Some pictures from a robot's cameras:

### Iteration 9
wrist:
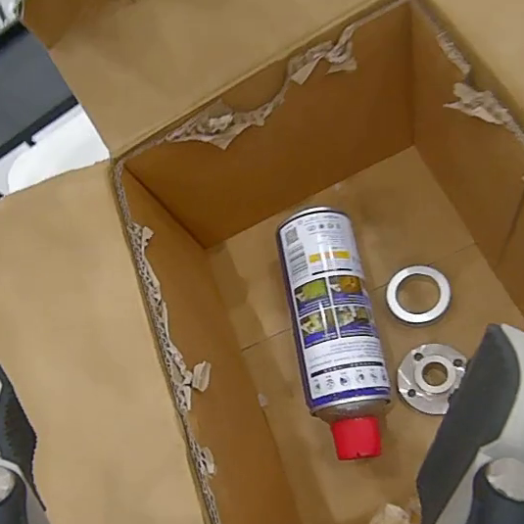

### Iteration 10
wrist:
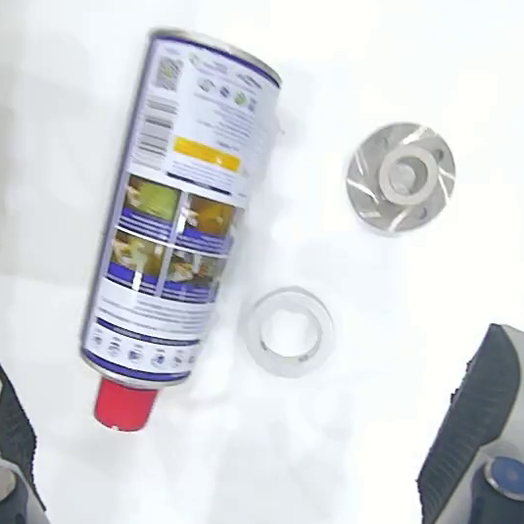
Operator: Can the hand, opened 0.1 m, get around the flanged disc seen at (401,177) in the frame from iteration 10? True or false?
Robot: True.
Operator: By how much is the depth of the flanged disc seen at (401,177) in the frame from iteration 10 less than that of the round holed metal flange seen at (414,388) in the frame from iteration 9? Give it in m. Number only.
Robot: 0.10
